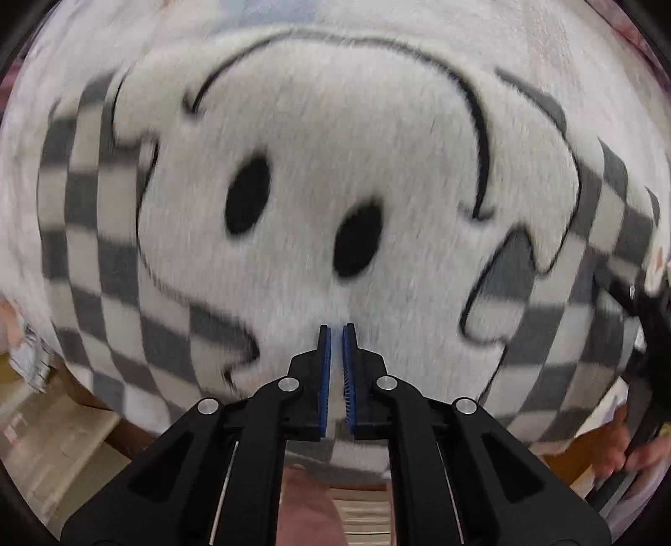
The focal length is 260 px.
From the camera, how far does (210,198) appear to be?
0.369ft

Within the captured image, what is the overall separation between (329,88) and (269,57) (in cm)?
3.5

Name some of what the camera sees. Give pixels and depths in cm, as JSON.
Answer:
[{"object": "grey-and-white checkered knit sweater", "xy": [318, 201], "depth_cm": 11.1}]

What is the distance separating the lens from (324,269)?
0.400 feet

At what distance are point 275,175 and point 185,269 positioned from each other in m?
0.072

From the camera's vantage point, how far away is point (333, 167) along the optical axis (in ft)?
0.348

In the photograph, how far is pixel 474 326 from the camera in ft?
0.428

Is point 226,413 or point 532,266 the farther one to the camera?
point 532,266

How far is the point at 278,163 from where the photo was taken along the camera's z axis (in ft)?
0.349

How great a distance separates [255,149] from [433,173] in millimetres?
81

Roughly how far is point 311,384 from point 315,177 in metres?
0.084

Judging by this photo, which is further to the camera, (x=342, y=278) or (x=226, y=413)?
(x=342, y=278)

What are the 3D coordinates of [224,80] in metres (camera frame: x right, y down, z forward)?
(-0.054, -0.093, 0.092)

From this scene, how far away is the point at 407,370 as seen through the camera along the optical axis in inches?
5.50

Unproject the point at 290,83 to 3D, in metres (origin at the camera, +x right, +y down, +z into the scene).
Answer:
(-0.021, -0.084, 0.093)

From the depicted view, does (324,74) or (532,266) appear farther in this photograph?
(532,266)

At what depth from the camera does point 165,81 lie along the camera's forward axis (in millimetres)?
90

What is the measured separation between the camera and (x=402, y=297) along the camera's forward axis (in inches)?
4.92
